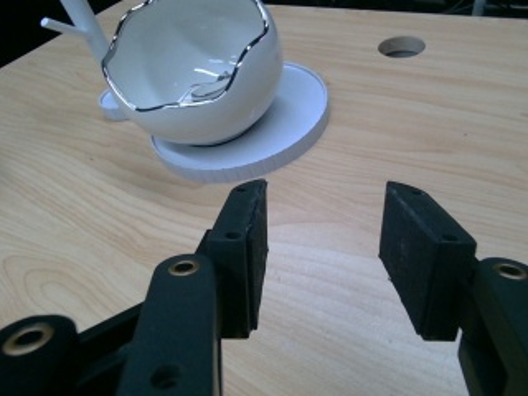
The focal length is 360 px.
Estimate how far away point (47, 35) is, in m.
0.796
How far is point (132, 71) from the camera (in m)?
0.296
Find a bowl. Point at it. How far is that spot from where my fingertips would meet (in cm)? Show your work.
Where the fingertips would meet: pixel (324, 218), depth: about 11.2 cm
Bowl: pixel (193, 58), depth: about 32.7 cm
Forward = object depth - fingertip depth = 32.7 - 11.2 = 21.5 cm
Right of the fingertips: about -10.3 cm
Down from the fingertips: about -13.4 cm
Distance = sqrt(forward^2 + right^2 + down^2) = sqrt(21.5^2 + (-10.3)^2 + (-13.4)^2) = 27.3 cm
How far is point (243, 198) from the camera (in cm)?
9.5
